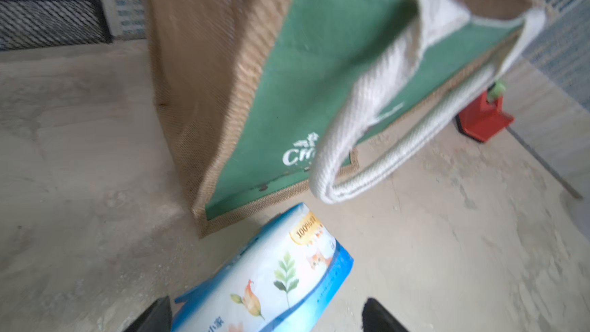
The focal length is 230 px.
> Would moving the gripper 2 centimeters in its pointing direction leave it still before the canvas bag at pixel (271, 86)?
A: No
B: Yes
B
> Teleop check: in the wrist view, should I jog up or down to line up with the canvas bag at pixel (271, 86), and how far?
A: 7.1 centimeters down
B: 7.1 centimeters up
B
